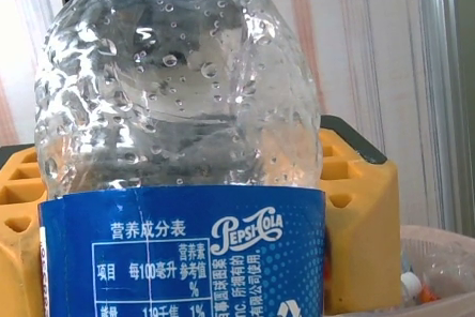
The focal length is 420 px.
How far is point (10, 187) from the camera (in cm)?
9.8
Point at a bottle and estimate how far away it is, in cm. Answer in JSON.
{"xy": [178, 110], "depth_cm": 6.8}
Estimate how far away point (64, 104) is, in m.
0.074
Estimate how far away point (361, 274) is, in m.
0.081
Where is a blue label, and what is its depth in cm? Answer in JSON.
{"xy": [185, 290], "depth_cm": 5.9}
